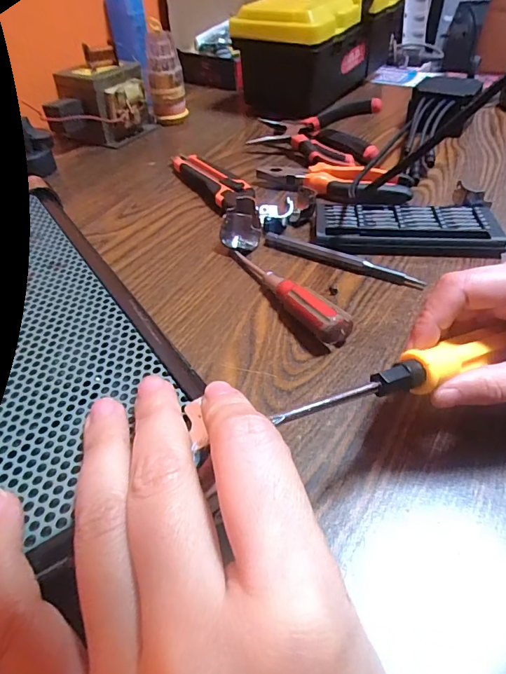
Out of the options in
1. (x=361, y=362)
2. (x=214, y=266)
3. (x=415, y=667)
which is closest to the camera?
(x=415, y=667)

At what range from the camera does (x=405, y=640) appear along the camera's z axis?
0.583ft

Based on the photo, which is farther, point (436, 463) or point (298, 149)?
point (298, 149)

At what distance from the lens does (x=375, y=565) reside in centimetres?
19.8

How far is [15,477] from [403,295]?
0.29 meters

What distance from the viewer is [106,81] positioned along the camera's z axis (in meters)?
0.53

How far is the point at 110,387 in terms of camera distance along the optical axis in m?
0.15

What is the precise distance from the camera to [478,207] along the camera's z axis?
0.40m

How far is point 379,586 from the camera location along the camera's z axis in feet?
0.63

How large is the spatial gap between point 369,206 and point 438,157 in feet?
0.57

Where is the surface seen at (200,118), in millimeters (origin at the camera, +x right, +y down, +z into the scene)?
(-79, -325, 650)

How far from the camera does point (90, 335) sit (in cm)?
17.0

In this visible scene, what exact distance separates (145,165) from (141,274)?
0.744 ft

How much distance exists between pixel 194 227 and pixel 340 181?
156 millimetres

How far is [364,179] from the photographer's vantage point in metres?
0.43

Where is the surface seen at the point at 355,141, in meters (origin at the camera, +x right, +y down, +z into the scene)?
(0.125, -0.238, 0.530)

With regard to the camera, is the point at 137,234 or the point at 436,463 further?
the point at 137,234

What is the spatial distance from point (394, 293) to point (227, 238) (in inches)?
5.85

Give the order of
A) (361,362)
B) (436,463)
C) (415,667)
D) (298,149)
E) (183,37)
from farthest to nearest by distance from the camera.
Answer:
(183,37) → (298,149) → (361,362) → (436,463) → (415,667)

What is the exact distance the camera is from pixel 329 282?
348 millimetres

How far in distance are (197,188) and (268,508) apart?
42.9 cm

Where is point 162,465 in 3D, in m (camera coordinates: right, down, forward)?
(-0.022, 0.031, 0.105)
